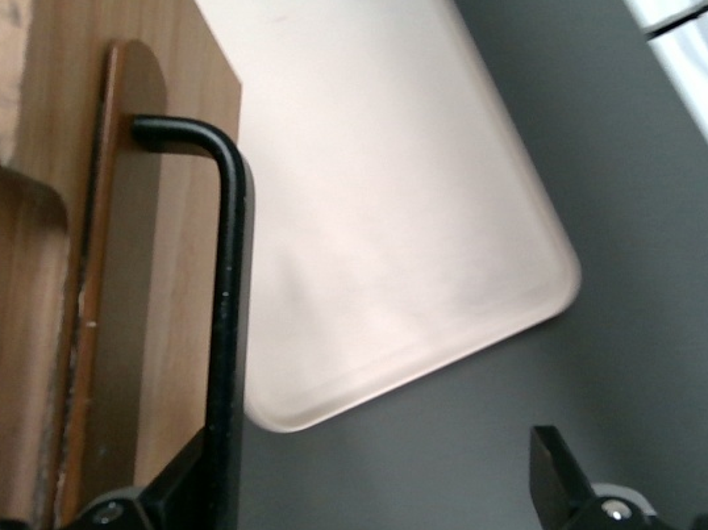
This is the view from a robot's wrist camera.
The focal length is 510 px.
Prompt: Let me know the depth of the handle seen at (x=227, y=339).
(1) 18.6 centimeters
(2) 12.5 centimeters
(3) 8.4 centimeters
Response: 2

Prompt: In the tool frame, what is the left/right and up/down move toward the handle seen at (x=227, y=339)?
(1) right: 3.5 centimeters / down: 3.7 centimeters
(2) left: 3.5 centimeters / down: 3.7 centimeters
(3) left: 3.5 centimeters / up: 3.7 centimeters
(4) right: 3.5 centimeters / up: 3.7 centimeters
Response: 3

